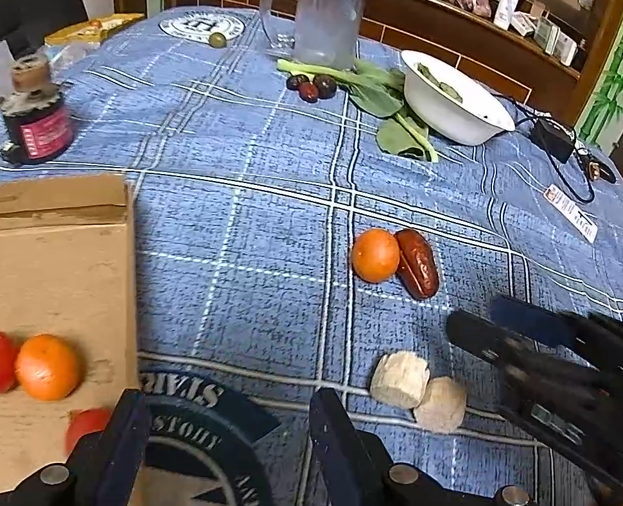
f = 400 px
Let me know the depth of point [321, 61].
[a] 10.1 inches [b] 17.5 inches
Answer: [b]
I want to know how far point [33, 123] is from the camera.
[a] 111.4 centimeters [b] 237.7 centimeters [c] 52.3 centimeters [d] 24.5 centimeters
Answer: [d]
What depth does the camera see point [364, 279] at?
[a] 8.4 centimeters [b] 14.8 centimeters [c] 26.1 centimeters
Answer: [c]
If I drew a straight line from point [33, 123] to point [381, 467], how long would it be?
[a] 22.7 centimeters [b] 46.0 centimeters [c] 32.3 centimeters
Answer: [c]
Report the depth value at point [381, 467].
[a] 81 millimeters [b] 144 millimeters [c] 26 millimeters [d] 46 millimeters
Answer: [a]
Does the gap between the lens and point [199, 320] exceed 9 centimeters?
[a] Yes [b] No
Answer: [a]
